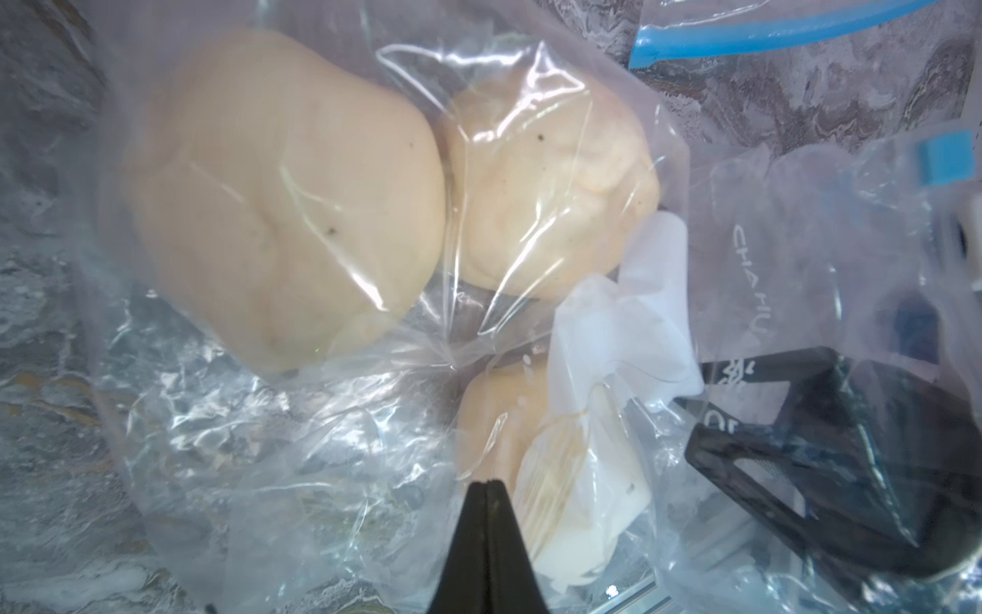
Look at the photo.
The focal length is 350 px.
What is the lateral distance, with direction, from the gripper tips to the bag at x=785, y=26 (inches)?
Roughly 5.5 in to the right.
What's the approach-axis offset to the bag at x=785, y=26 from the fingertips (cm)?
13.5 cm in the pointing direction.
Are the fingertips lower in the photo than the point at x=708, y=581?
No.
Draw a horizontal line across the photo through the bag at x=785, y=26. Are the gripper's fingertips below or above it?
In the photo, the gripper's fingertips are below the bag at x=785, y=26.
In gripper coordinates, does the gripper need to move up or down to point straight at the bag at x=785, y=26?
Shift up.
